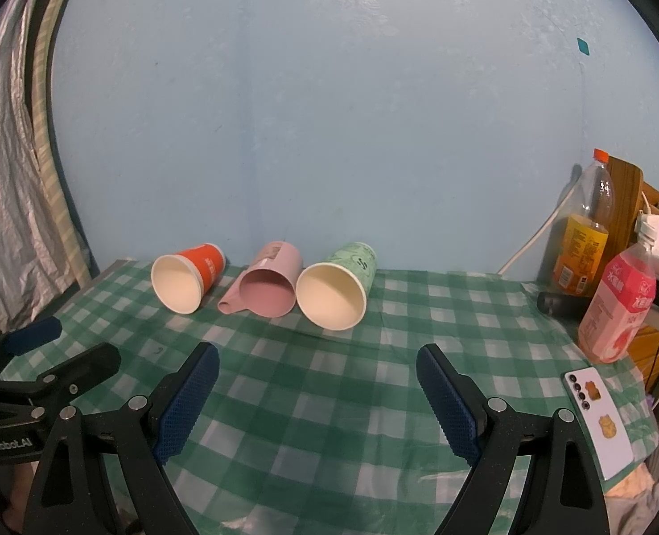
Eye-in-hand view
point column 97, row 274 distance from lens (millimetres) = 537
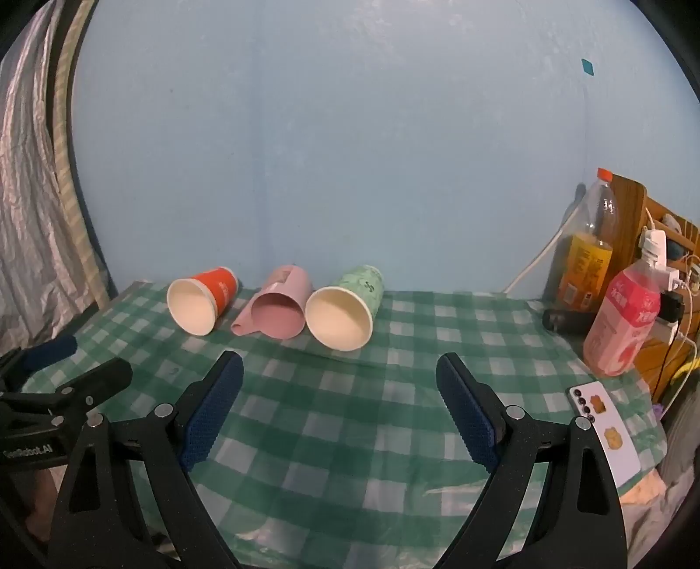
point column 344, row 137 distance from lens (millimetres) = 343
